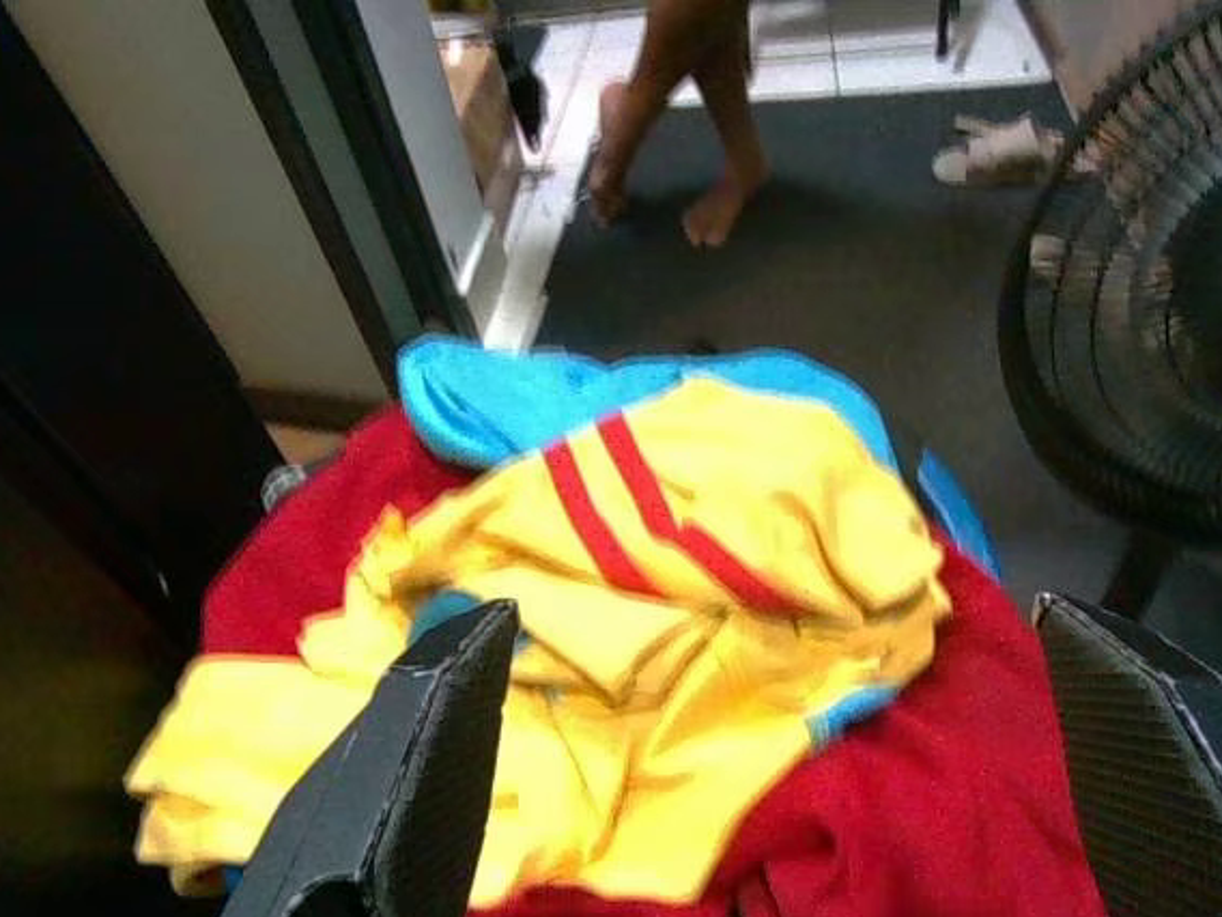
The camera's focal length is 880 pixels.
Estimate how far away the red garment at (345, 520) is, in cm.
34.7
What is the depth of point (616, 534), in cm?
30.4
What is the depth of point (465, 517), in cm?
31.0
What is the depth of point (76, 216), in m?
0.32
